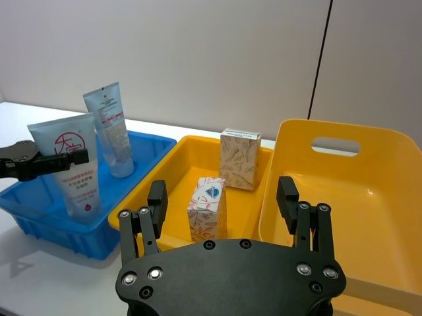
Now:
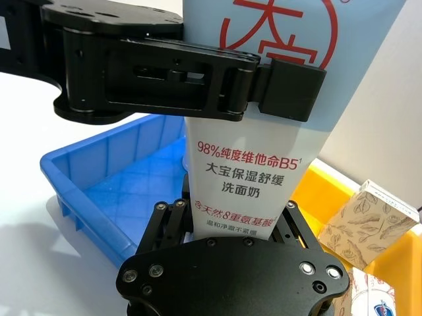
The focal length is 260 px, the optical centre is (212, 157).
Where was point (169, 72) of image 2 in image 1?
moved
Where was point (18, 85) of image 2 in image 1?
out of view
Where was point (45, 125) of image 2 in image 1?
out of view
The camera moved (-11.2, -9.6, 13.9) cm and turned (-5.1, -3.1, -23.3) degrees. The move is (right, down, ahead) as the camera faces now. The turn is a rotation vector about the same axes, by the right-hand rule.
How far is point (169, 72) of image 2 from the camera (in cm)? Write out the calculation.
Match in image 1: it moved, so can't triangulate
Estimated depth ≈ 8.9 cm
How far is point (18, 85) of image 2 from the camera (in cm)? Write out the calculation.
Match in image 1: out of view, so can't triangulate
Estimated depth ≈ 39.0 cm
